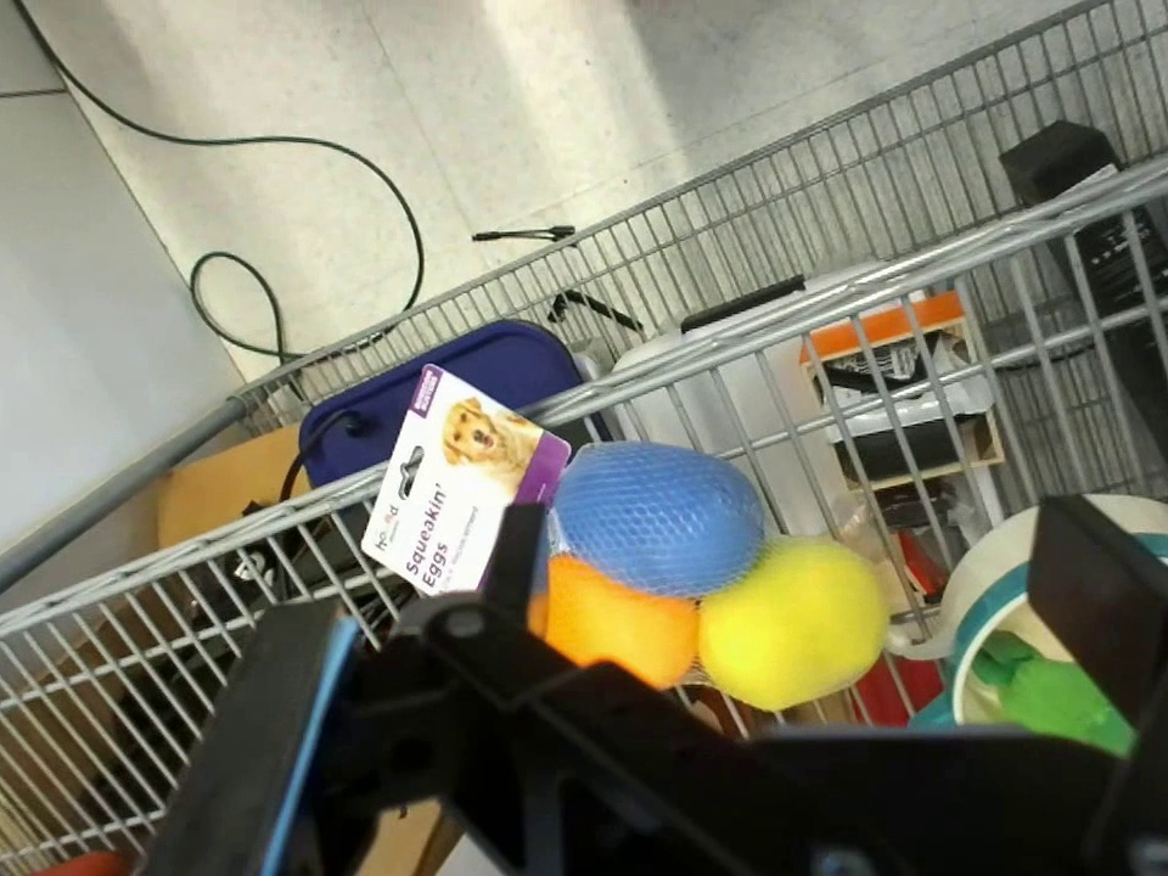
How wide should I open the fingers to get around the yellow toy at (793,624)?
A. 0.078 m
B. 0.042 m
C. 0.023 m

A

